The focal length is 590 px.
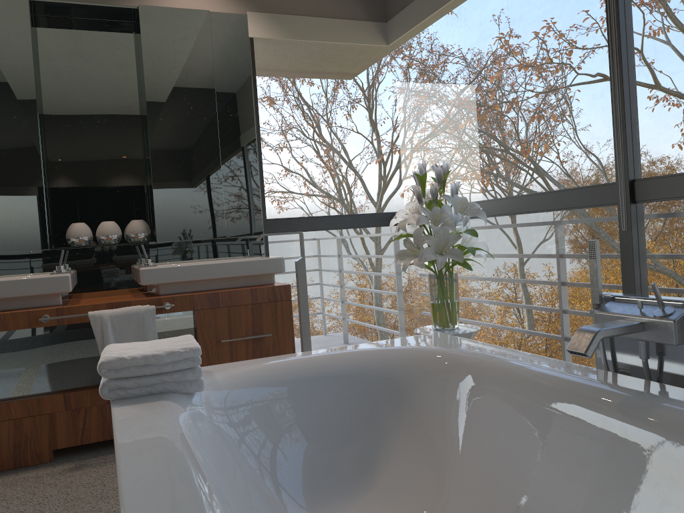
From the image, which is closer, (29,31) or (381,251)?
(29,31)

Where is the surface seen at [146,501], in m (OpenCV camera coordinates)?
(-0.34, 0.44, 1.03)

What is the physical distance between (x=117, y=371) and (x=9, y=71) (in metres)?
2.11

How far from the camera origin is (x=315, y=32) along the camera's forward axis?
372 cm

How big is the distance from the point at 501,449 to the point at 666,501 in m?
0.54

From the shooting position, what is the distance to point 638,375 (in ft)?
5.47

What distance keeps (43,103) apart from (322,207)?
3.32 metres

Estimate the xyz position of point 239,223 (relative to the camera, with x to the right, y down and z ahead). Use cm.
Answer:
(-61, -16, 353)

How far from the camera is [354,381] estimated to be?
2165mm

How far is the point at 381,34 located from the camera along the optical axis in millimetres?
3904

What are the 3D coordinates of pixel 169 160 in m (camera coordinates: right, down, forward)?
(-0.98, -0.51, 3.36)

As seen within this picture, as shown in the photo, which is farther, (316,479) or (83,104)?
(83,104)

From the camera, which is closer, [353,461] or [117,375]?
[117,375]

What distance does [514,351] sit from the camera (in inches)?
80.9

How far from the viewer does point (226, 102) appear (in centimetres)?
351

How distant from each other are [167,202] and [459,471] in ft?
7.31

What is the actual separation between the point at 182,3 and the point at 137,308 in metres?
1.81

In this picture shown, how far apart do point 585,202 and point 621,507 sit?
144 cm

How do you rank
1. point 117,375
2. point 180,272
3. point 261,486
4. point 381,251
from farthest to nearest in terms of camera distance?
1. point 381,251
2. point 180,272
3. point 261,486
4. point 117,375

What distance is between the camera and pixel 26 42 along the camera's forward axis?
3.09 metres

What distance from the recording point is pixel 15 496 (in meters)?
2.36

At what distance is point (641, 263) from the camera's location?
203 inches

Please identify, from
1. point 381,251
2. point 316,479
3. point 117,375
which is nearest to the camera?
point 117,375
